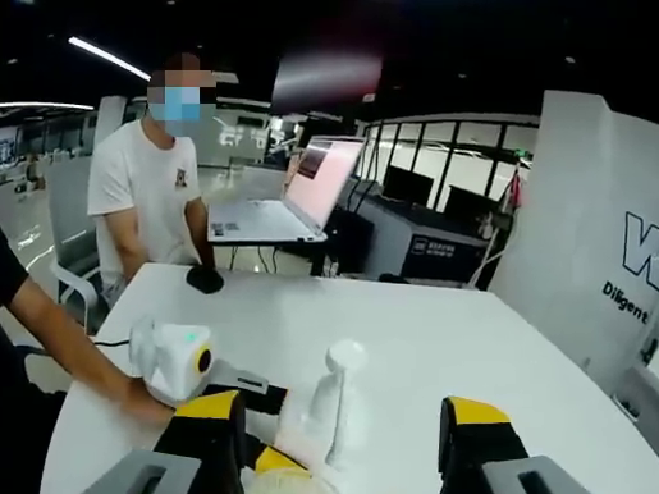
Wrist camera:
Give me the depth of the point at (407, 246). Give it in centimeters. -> 210.4 centimeters
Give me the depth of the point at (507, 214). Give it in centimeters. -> 215.3 centimeters
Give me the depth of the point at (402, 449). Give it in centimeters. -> 25.6 centimeters
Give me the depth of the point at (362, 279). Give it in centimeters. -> 249.4 centimeters
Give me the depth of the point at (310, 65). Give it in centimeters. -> 54.7 centimeters
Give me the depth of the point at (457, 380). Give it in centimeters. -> 41.0 centimeters
